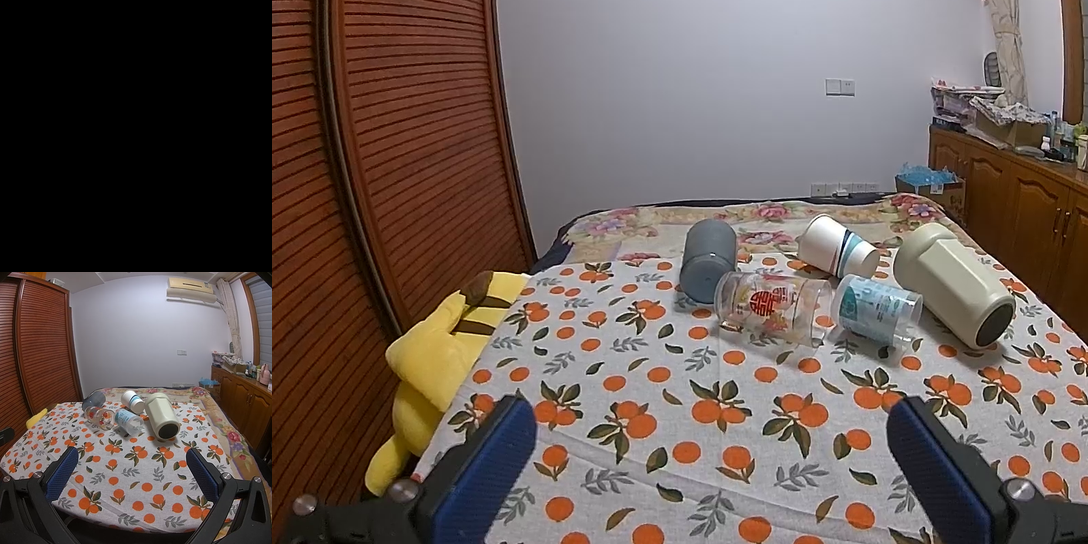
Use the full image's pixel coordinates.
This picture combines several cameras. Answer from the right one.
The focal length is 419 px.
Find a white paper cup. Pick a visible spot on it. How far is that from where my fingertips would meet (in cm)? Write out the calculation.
Where the fingertips would meet: pixel (713, 388), depth: about 13.1 cm
White paper cup: pixel (836, 245), depth: about 49.5 cm
Ahead = object depth - fingertip depth = 49.5 - 13.1 = 36.4 cm
Right of the fingertips: about 14.8 cm
Down from the fingertips: about -7.7 cm
Distance = sqrt(ahead^2 + right^2 + down^2) = sqrt(36.4^2 + 14.8^2 + (-7.7)^2) = 40.0 cm
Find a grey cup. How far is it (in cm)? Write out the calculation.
Pixel: (709, 258)
Edges: (683, 256), (736, 266)
Span in pixels = sqrt((736 - 683)^2 + (266 - 256)^2) = 54 px
Actual span: about 6.2 cm
Distance from the camera = focal length * actual span / span in pixels = 419 * 6.2 / 54 = 48.1 cm
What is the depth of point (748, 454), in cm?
29.2
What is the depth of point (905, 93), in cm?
206.4
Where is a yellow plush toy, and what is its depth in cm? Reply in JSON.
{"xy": [438, 360], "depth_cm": 50.6}
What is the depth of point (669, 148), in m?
2.20
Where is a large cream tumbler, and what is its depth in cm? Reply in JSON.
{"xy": [954, 284], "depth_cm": 37.8}
